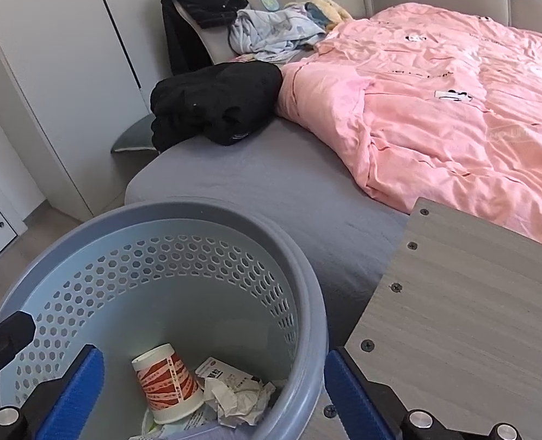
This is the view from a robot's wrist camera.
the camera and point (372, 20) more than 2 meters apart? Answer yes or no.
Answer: no
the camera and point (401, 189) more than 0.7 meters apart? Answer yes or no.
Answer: no
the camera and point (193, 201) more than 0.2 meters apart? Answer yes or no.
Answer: yes
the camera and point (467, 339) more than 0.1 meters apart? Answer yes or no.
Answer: yes
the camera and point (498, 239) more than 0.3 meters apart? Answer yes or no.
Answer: no
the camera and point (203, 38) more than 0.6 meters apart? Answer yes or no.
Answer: yes
